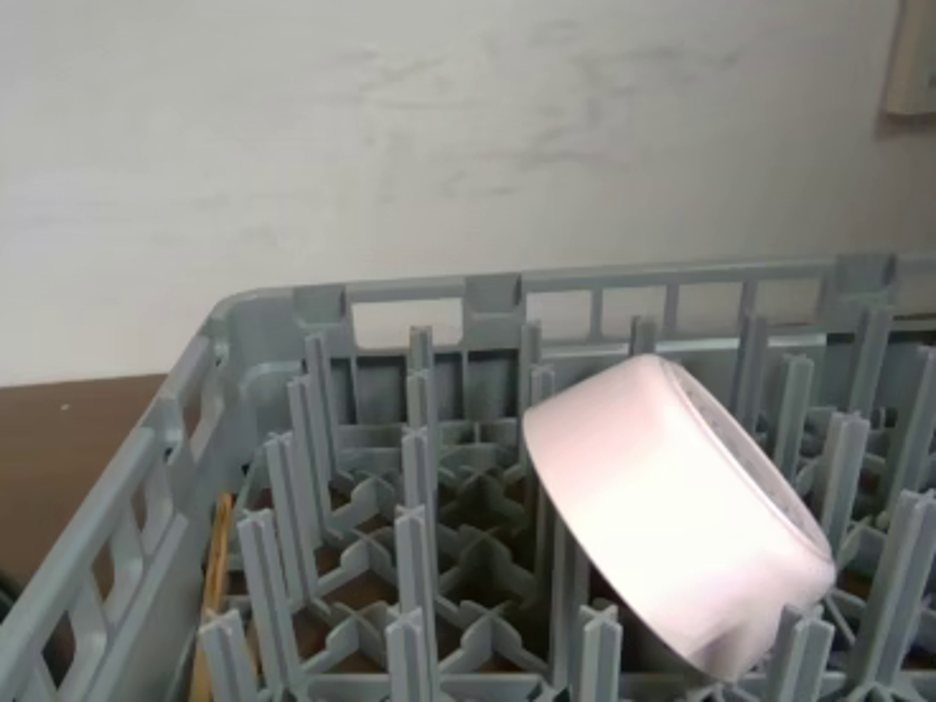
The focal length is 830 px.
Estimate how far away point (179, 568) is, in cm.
33.9
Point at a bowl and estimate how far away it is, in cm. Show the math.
Location: (682, 517)
Edges: (576, 385), (775, 626)
Apparent size = √((775 − 576)² + (626 − 385)²) = 313 px
Actual size ≈ 10.2 cm
Distance from the camera = focal length × actual size ÷ apparent size = 830 × 10.2 ÷ 313 = 27.0 cm
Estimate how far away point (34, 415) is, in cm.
60.4
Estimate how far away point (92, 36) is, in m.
0.536
